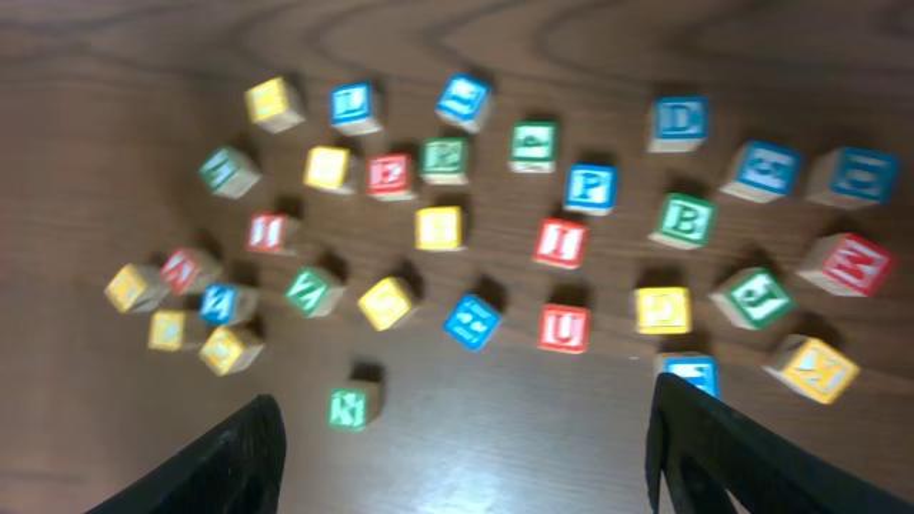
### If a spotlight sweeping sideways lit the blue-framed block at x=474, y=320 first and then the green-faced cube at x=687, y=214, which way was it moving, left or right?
right

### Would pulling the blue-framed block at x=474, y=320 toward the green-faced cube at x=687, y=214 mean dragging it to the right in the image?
yes

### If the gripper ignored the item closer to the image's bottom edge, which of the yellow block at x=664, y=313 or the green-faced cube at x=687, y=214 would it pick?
the green-faced cube

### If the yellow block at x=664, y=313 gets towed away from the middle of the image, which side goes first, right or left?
right

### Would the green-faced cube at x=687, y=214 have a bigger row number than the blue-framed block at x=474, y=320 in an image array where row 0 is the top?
no

